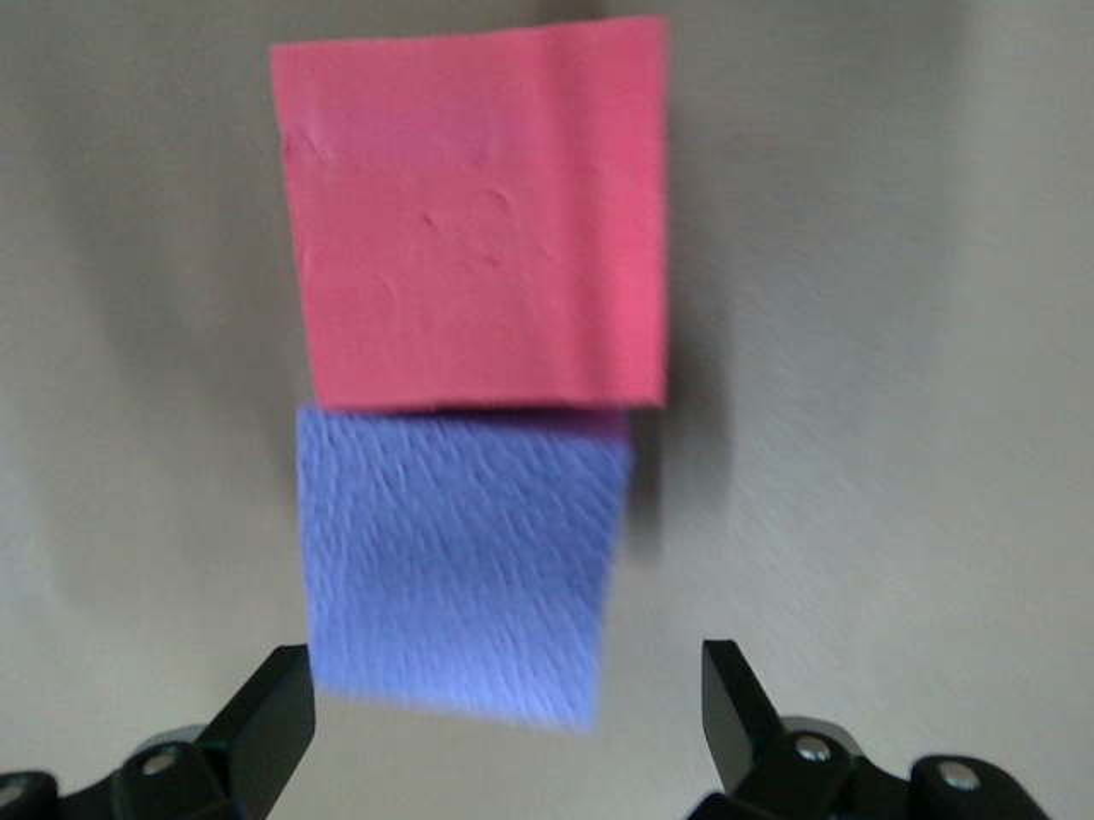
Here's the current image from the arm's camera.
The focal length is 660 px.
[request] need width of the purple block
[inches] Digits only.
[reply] 2.2
